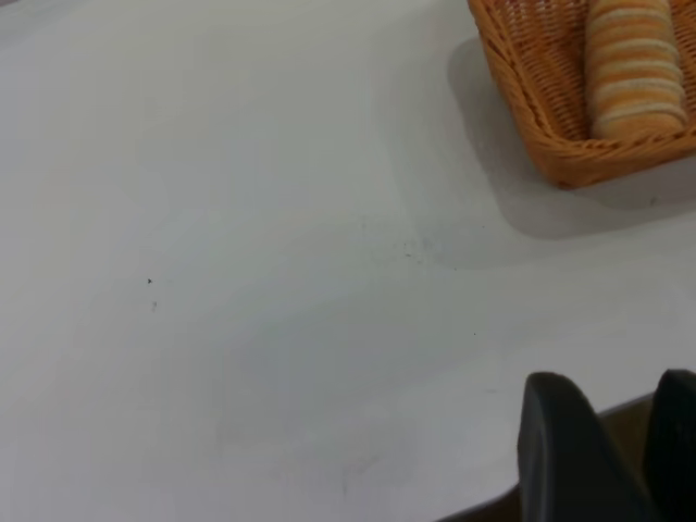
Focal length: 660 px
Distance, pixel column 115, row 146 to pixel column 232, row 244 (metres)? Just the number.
0.152
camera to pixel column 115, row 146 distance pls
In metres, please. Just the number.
0.566
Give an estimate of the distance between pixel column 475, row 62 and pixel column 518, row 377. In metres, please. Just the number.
0.269
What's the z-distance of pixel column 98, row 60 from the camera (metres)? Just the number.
0.614
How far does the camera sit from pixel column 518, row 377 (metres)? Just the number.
0.426
